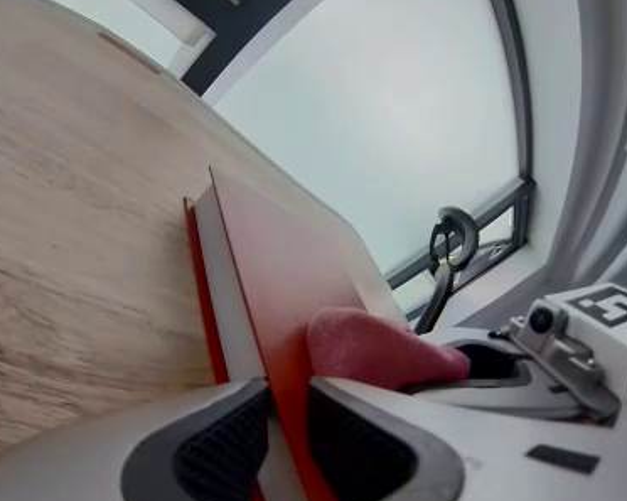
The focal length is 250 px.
How far is the red cover at x=289, y=265 located from the point at x=176, y=262?
approximately 7.1 centimeters
From where the camera is, is the point at x=181, y=333 the more distant one compared to the red cover at x=289, y=265? True or false?
false
how far between the point at x=211, y=240 and the point at x=181, y=333
approximately 5.8 centimeters
What's the distance from my viewpoint to the point at x=420, y=253?
approximately 169.7 centimeters
Which has the larger depth value, the point at x=211, y=240 or the point at x=307, y=471?
the point at x=211, y=240
Depth to the point at x=176, y=262, please.
approximately 14.3 centimeters
Depth of the point at x=211, y=407 from the viewer?
approximately 7.0 centimeters
I'd like the distance from the camera to the point at x=213, y=21.
approximately 50.3 centimeters
